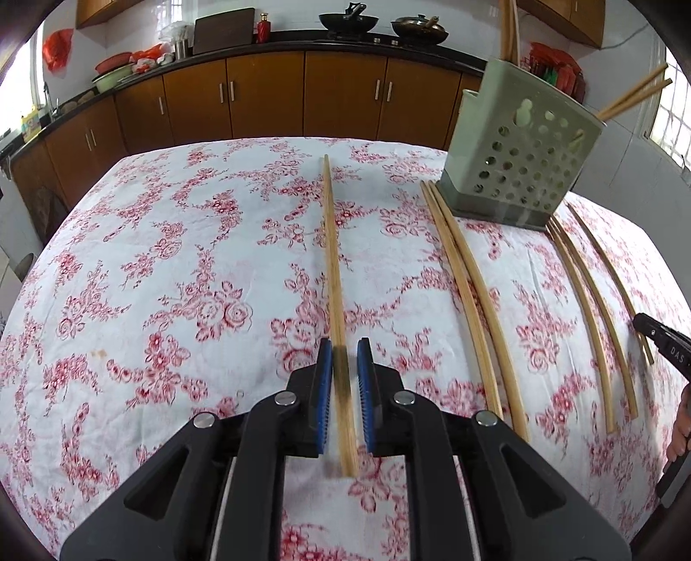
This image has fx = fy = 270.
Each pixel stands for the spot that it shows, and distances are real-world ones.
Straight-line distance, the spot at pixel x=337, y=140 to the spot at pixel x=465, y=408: 11.5 in.
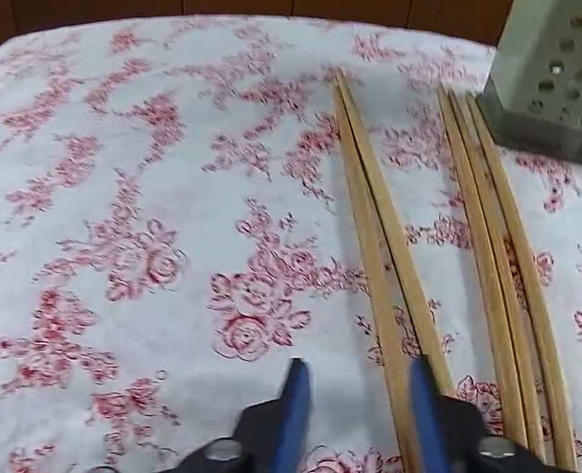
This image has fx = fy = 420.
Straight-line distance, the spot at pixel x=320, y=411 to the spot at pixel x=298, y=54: 8.9 in.
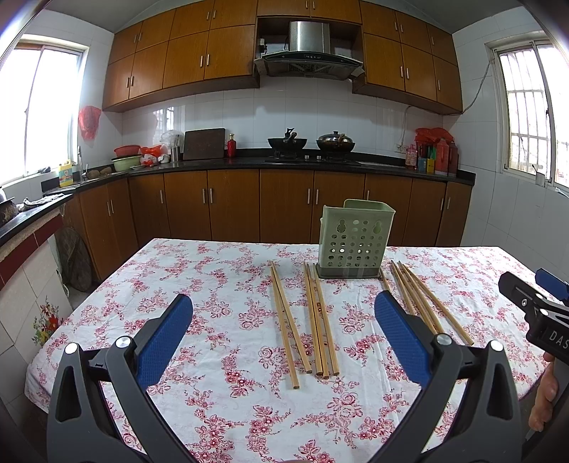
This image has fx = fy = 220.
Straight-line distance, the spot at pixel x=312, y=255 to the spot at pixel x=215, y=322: 10.7 in.
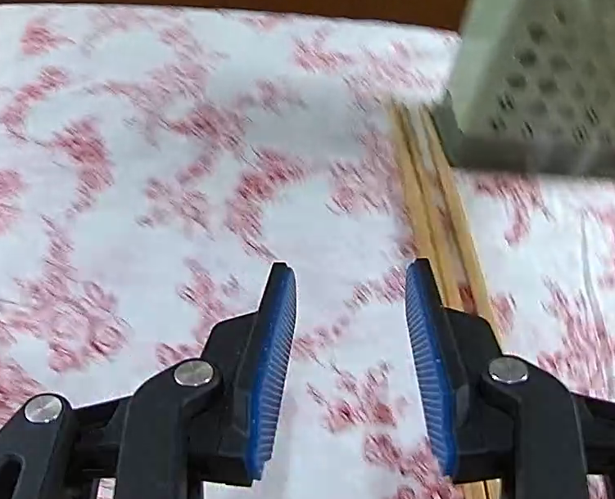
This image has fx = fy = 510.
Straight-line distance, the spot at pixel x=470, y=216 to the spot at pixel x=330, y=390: 4.5 in.
